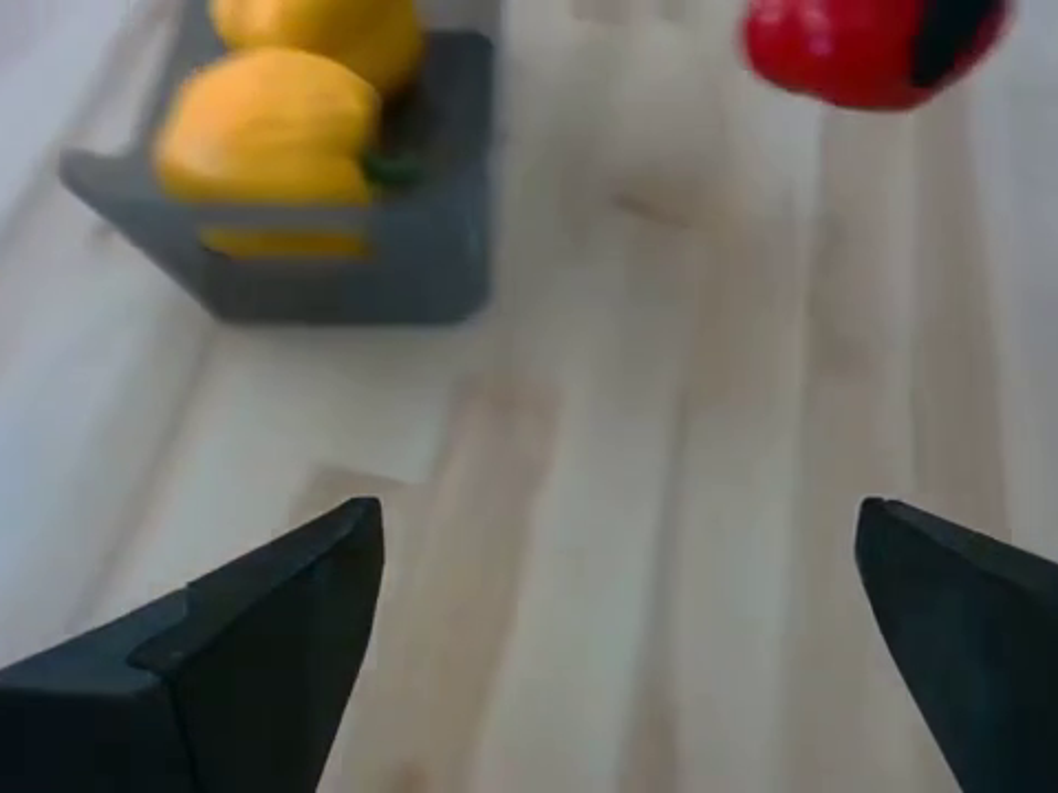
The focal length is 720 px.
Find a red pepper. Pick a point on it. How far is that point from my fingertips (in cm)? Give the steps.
Where the fingertips would meet: pixel (625, 528), depth ≈ 11.0 cm
Red pepper: pixel (865, 53), depth ≈ 22.8 cm
Forward = object depth - fingertip depth = 22.8 - 11.0 = 11.8 cm
Right of the fingertips ≈ 8.9 cm
Down from the fingertips ≈ -13.2 cm
Straight-line distance = sqrt(forward^2 + right^2 + down^2) = sqrt(11.8^2 + 8.9^2 + (-13.2)^2) = 19.8 cm
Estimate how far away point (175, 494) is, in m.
0.261
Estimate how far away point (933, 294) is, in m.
0.301
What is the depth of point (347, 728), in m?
0.228
